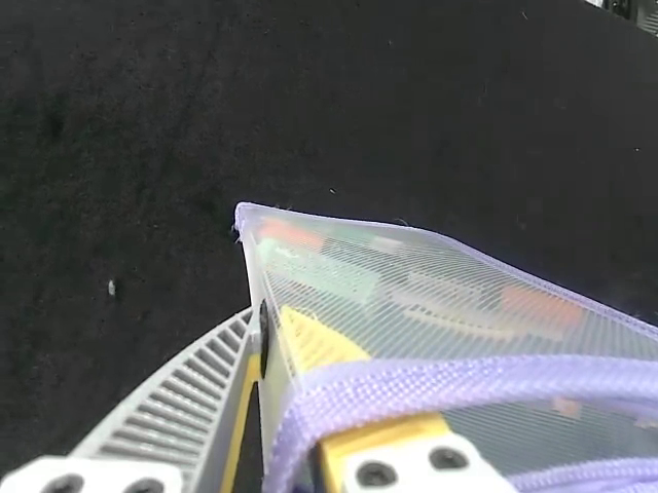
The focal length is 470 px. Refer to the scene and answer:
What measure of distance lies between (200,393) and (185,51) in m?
0.251

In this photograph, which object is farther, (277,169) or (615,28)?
(615,28)

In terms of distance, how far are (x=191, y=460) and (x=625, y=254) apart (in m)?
0.343

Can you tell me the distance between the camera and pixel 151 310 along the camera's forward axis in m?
0.260

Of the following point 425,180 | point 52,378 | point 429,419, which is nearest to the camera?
point 429,419

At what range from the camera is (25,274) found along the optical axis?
0.250 meters

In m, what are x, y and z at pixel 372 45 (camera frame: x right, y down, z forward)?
(0.037, -0.132, 0.316)

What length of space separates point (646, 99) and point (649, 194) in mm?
75

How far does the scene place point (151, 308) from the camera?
0.855ft

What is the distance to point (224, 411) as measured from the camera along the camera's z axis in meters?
0.095

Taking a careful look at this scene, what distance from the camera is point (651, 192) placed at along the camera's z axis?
339 mm

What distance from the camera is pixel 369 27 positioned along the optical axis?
0.318 metres

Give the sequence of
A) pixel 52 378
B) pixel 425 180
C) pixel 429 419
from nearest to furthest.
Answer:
pixel 429 419
pixel 52 378
pixel 425 180

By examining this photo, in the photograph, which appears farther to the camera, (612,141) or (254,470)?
(612,141)

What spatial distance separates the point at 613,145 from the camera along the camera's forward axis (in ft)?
1.115

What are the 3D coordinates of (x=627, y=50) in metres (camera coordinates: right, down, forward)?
(0.237, -0.146, 0.357)

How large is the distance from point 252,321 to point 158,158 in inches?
7.13

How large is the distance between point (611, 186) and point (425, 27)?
0.569 feet

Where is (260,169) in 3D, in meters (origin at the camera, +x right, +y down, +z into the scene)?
(-0.035, -0.044, 0.287)

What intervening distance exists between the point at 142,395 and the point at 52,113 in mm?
234

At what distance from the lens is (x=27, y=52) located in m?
0.270

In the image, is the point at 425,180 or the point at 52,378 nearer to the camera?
the point at 52,378

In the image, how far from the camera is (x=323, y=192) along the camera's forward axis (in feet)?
0.958
